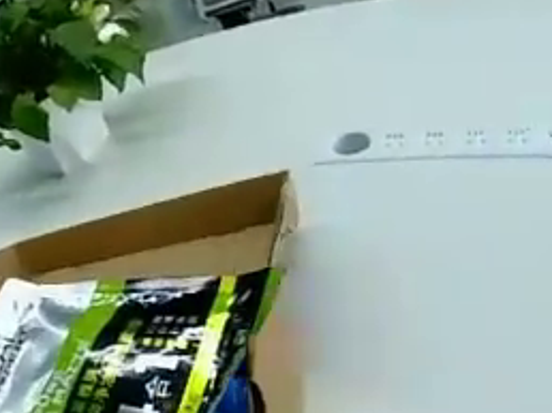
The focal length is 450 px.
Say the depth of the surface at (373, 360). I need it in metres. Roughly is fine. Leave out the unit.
0.26
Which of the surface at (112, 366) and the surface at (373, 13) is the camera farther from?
surface at (373, 13)
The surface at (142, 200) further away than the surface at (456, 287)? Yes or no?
Yes.
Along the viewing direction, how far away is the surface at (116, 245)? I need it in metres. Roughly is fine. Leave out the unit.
0.40
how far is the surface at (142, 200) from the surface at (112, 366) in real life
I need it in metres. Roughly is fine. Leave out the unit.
0.38
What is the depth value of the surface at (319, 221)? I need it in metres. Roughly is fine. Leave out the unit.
0.38
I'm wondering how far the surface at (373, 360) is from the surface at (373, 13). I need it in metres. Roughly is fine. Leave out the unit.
0.71
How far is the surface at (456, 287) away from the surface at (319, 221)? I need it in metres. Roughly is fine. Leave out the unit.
0.14
